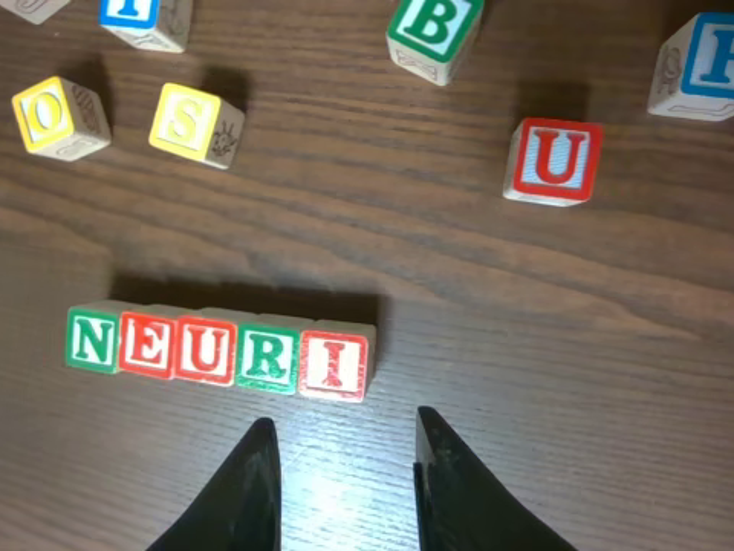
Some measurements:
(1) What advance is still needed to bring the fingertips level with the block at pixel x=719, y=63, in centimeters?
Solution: 12.6 centimeters.
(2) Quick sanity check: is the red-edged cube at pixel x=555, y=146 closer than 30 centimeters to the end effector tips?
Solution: Yep.
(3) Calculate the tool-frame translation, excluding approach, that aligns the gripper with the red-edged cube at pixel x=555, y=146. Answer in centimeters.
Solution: Right 8.8 centimeters; up 3.6 centimeters.
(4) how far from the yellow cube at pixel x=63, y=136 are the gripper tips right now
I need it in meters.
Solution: 0.221 meters.
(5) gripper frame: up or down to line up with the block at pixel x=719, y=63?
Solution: Up.
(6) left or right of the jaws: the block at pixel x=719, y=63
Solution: Right.
